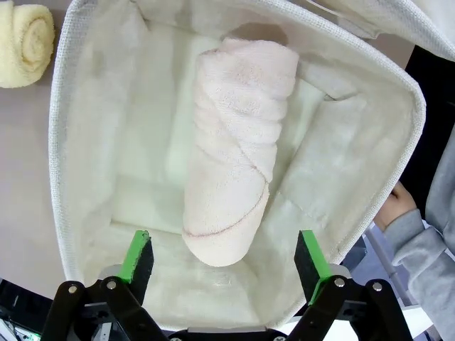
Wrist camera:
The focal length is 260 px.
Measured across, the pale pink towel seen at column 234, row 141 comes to 6.5 centimeters.
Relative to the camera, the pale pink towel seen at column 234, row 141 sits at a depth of 18.2 centimeters.
